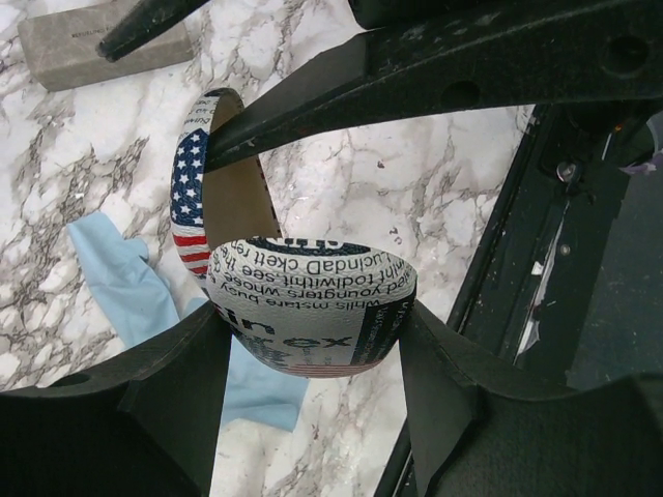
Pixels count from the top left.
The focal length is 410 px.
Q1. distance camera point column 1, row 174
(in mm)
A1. Relative to the camera, point column 1, row 174 sits at a depth of 406 millimetres.

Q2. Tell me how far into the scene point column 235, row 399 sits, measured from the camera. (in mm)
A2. From the viewpoint of this photo, point column 235, row 399 is 383 millimetres away.

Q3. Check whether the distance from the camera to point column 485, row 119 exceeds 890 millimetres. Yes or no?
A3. No

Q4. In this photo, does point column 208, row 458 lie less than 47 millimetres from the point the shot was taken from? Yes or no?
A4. No

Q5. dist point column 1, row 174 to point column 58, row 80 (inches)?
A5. Straight-line distance, point column 1, row 174 to point column 58, row 80: 4.5 inches.

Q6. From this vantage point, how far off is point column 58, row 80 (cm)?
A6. Along the camera's viewing axis, point column 58, row 80 is 42.0 centimetres out.

